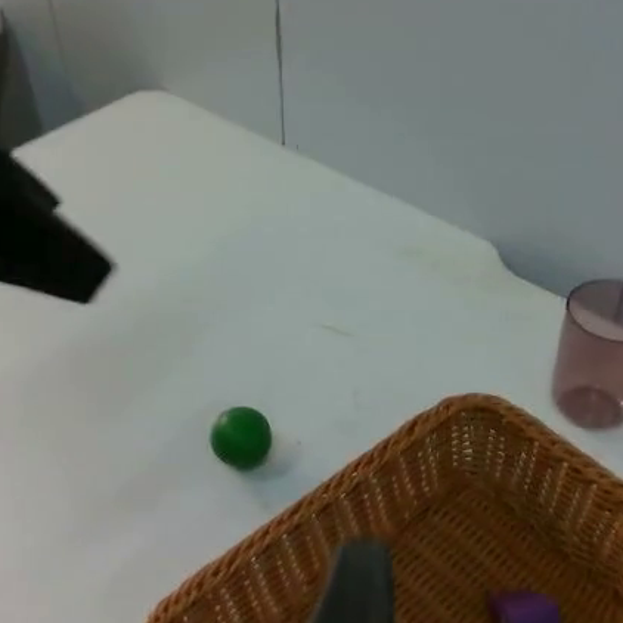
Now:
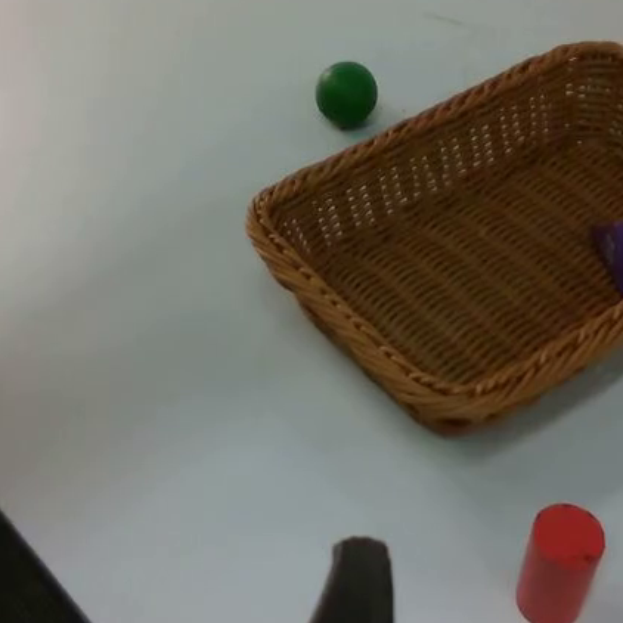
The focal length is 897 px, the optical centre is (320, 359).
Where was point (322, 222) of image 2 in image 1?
[221, 618]
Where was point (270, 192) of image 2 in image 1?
[166, 608]
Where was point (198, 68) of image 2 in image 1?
[92, 398]
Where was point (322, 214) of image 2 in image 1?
[221, 612]
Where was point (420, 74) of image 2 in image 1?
[312, 399]
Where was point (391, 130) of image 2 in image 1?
[286, 515]
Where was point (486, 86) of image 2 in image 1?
[375, 454]
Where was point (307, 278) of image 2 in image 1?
out of view
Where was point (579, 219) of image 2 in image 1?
[474, 583]
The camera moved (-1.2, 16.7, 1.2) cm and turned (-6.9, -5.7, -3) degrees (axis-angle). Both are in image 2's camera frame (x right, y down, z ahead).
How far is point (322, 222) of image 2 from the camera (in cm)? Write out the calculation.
In image 1: (221, 618)
Lens distortion: small
Without the rotation = (221, 618) rotated by (6.9, 5.7, 3) degrees = (302, 500)
Disparity in y = 500 - 222 = 278 px
Pixels from centre = 500 - 359 = 141 px
Depth = (focal length * move down - pixels from centre * move ahead) / disparity = (897 * 16.7 - 141 * 1.2) / 278 = (14979.9 - 169.2) / 278 = 14810.7 / 278 = 53.3 cm
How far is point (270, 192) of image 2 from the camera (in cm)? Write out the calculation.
In image 1: (166, 608)
Lens distortion: small
Without the rotation = (166, 608) rotated by (6.9, 5.7, 3) degrees = (250, 487)
Disparity in y = 487 - 192 = 295 px
Pixels from centre = 487 - 359 = 128 px
Depth = (focal length * move down - pixels from centre * move ahead) / disparity = (897 * 16.7 - 128 * 1.2) / 295 = (14979.9 - 153.6) / 295 = 14826.3 / 295 = 50.3 cm
